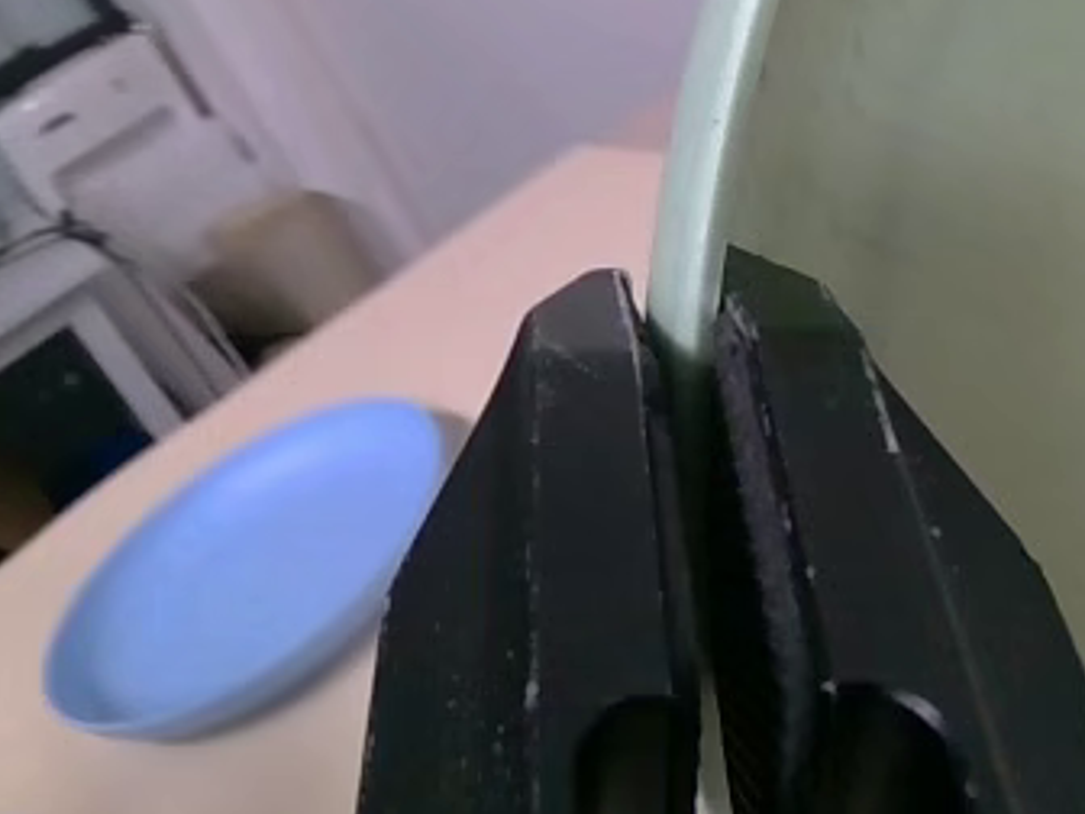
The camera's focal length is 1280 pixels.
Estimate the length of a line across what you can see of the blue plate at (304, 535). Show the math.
Real span ≈ 20.9 cm
Edge pixels: (76, 723), (440, 424)
Span in the image = √((440 - 76)² + (723 - 424)²) = 471 px
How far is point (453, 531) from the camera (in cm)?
6.9
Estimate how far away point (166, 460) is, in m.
0.774
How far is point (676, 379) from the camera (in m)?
0.081
